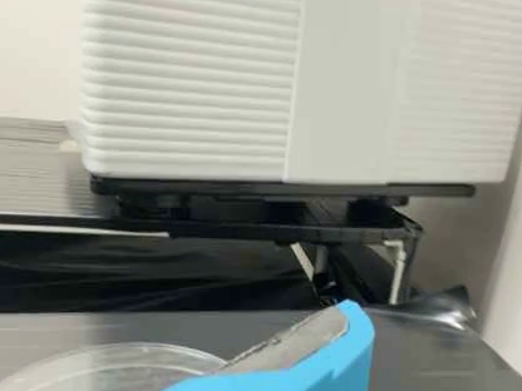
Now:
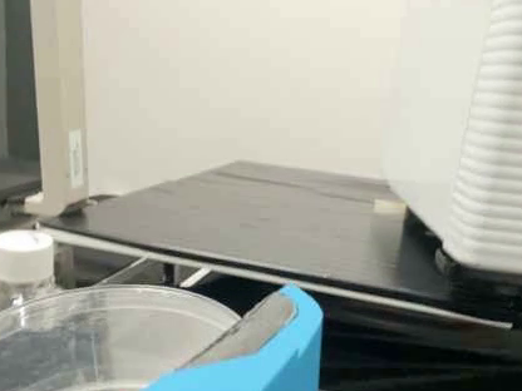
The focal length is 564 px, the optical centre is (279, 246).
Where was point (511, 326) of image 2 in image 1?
[169, 235]
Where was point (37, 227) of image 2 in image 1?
out of view
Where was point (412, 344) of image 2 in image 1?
[122, 280]
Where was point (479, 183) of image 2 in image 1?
[93, 89]
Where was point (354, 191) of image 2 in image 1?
[44, 133]
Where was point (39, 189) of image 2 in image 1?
out of view
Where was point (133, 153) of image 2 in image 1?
out of view
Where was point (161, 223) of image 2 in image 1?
out of view
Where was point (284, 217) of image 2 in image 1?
out of view
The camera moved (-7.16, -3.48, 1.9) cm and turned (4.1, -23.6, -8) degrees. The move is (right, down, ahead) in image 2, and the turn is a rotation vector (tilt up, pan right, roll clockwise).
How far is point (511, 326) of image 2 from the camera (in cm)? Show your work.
Match in image 1: (169, 235)
Lens distortion: small
With the camera's turn undone = (169, 235) rotated by (-4.1, 23.6, 8) degrees = (404, 277)
Disparity in x = 404 - 511 = -107 px
Pixels from centre = 404 - 279 = 125 px
Depth = (focal length * move right - pixels from centre * move ahead) / disparity = (564 * (-7.16) - 125 * 1.9) / (-107) = (-4038.24 - 237.5) / (-107) = -4275.74 / (-107) = 40.0 cm
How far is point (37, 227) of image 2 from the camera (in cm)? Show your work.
Match in image 1: out of view, so can't triangulate
Depth by eye: about 48.2 cm
